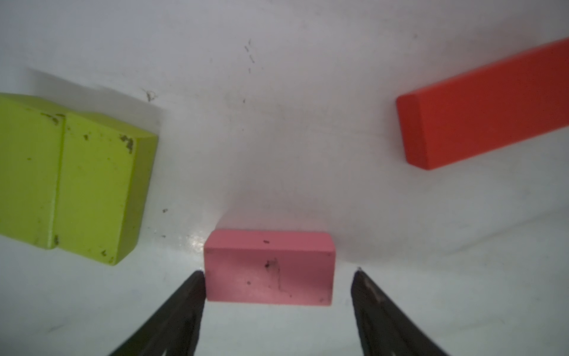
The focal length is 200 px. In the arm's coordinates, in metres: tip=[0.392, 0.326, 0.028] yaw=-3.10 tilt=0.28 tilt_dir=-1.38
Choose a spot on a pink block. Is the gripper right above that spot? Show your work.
Pink block: pixel (268, 267)
Going straight down, the gripper lands at: (275, 282)
Error right in the image: about -0.004 m
Error up in the image: about 0.010 m
Image right, in the arm's axes = (cos(yaw), sin(yaw)) = (cos(-3.10), sin(-3.10)) = (-0.999, -0.042)
Image up, in the arm's axes = (-sin(yaw), cos(yaw)) = (0.042, -0.999)
Move = error right * image right + error up * image up = -0.004 * (-0.999, -0.042) + 0.010 * (0.042, -0.999) = (0.004, -0.010) m
Target = tip + move = (0.392, 0.326) + (0.004, -0.010) = (0.396, 0.316) m
Length of the move = sqrt(0.004^2 + (-0.010)^2) = 0.011 m
Lined up (within 0.02 m)? 0.011 < 0.02, so yes
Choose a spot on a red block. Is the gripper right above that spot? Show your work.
Red block: pixel (486, 107)
Going straight down, the gripper lands at: (275, 282)
Error right in the image: about 0.079 m
Error up in the image: about 0.074 m
Image right, in the arm's axes = (cos(yaw), sin(yaw)) = (cos(-3.10), sin(-3.10)) = (-0.999, -0.042)
Image up, in the arm's axes = (-sin(yaw), cos(yaw)) = (0.042, -0.999)
Move = error right * image right + error up * image up = 0.079 * (-0.999, -0.042) + 0.074 * (0.042, -0.999) = (-0.076, -0.077) m
Target = tip + move = (0.392, 0.326) + (-0.076, -0.077) = (0.316, 0.249) m
Length of the move = sqrt((-0.076)^2 + (-0.077)^2) = 0.108 m
Lined up (within 0.02 m)? 0.108 >= 0.02, so no
